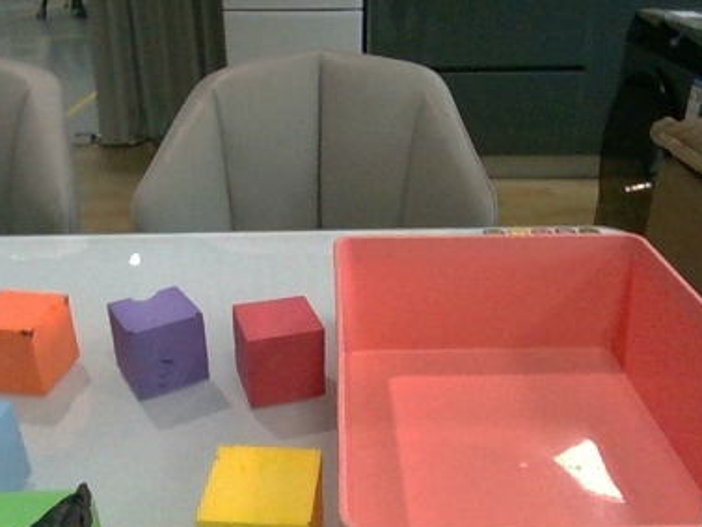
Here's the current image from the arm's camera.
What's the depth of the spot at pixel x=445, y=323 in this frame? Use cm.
63 centimeters.
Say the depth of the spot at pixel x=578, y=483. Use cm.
48 centimeters.
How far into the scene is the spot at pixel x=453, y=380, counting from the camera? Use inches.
23 inches.
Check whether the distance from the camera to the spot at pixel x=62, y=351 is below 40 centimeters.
No.
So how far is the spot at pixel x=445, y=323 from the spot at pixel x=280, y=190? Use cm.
51 centimeters.
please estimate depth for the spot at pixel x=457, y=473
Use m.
0.49 meters.
